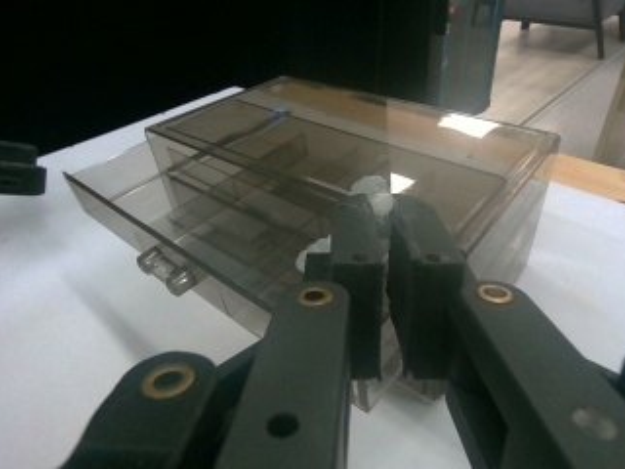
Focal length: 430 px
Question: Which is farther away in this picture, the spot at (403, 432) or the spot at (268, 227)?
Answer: spot at (268, 227)

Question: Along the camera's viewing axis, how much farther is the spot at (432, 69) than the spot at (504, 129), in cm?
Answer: 124.2

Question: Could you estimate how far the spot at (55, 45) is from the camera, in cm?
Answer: 93.7

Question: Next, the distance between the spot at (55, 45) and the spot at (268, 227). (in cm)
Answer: 93.5

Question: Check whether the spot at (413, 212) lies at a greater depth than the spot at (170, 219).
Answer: No

